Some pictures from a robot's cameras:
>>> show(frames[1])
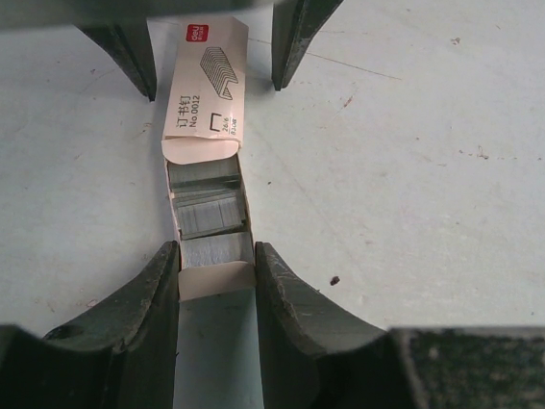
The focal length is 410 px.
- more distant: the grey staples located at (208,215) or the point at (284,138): point at (284,138)
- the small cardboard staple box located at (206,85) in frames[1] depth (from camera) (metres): 0.153
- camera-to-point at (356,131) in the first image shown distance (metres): 0.179
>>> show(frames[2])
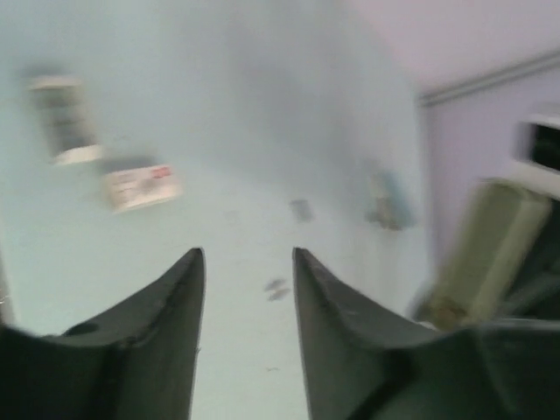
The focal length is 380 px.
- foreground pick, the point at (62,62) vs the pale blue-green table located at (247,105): point at (62,62)
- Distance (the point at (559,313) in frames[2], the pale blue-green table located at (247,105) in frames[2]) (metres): 0.342
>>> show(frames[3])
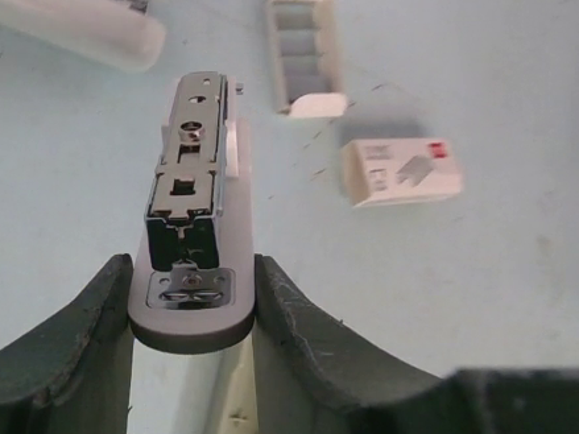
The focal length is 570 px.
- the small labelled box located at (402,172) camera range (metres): 0.279
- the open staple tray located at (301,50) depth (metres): 0.273
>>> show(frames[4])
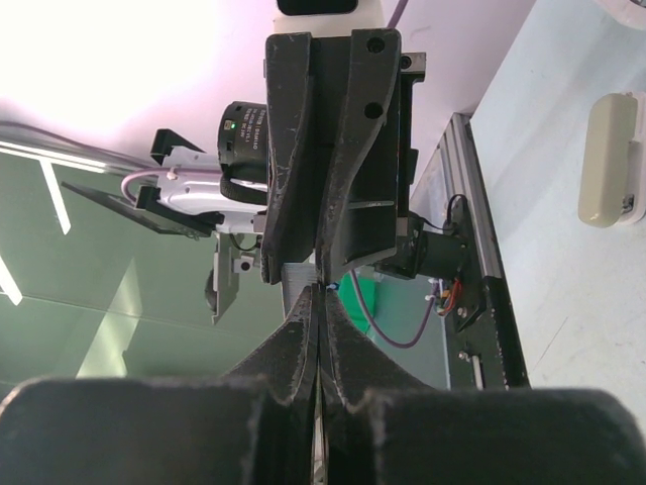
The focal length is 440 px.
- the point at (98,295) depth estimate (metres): 1.802
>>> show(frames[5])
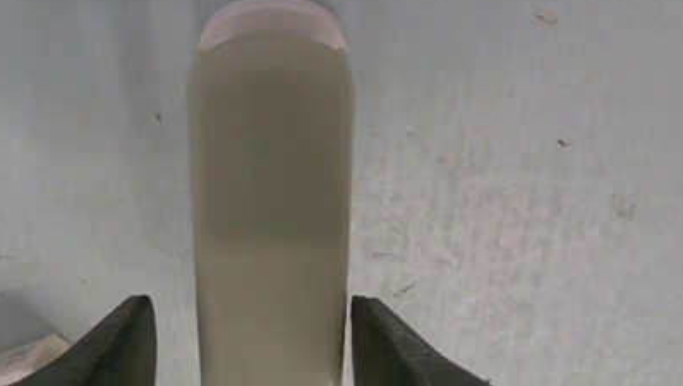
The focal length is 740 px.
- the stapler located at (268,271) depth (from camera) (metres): 0.129
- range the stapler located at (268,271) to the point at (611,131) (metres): 0.086
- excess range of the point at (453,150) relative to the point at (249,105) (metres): 0.051
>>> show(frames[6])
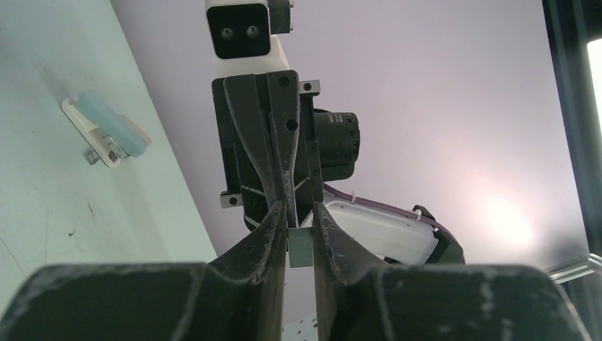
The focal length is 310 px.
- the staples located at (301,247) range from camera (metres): 0.149
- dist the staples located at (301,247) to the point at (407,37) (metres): 0.716
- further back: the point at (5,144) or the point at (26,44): point at (26,44)
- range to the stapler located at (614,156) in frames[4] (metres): 0.326
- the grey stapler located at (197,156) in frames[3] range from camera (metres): 0.133
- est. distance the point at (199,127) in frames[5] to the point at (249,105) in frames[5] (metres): 0.009
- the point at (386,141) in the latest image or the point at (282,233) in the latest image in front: point at (282,233) in the latest image
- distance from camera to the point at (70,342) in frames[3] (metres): 0.085
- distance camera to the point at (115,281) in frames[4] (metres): 1.744
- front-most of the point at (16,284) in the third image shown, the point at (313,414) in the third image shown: point at (313,414) in the third image shown
